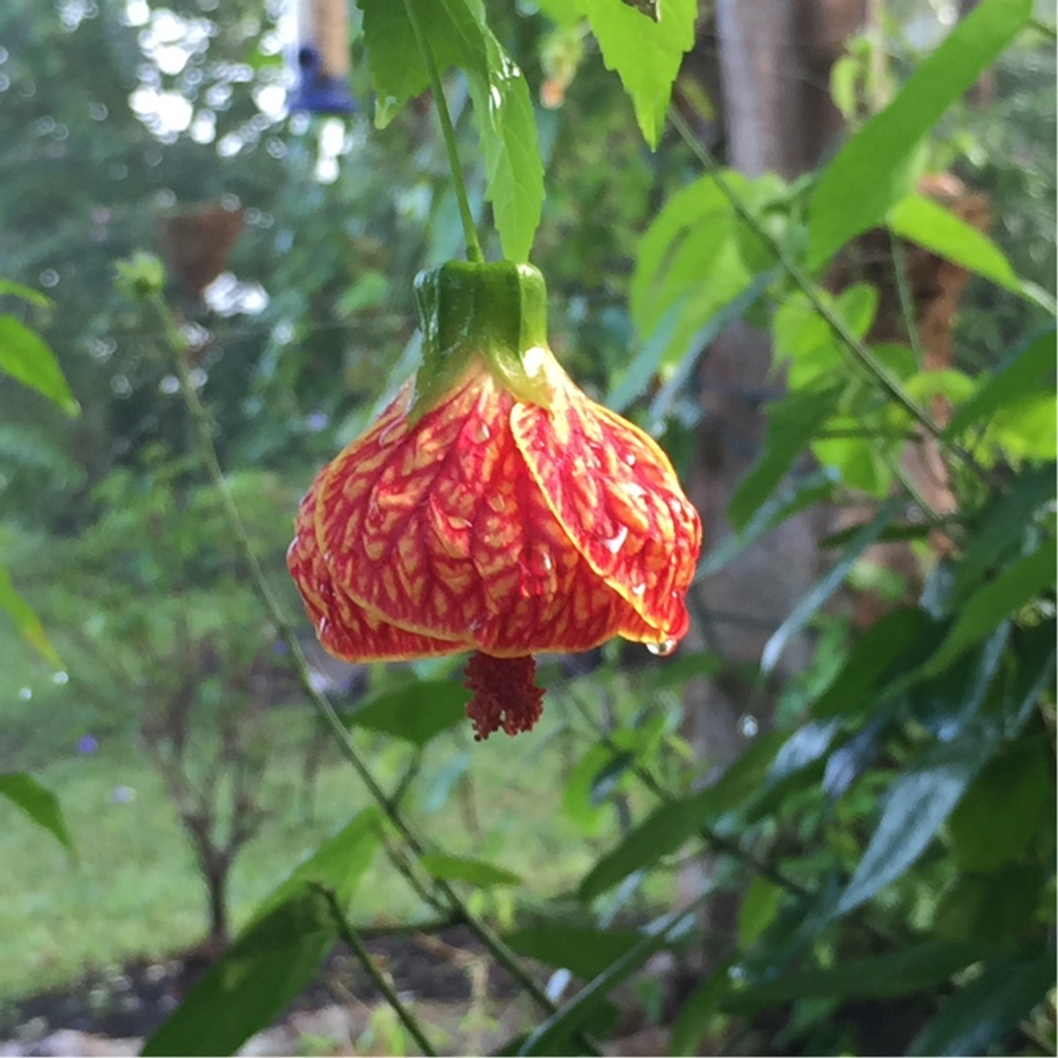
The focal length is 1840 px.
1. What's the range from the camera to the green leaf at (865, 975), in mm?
295
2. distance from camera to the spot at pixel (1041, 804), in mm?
314
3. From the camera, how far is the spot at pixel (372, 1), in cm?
21.0
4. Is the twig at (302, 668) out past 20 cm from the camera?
yes
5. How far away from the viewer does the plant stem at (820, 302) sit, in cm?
32.4
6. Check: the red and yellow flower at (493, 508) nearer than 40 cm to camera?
yes
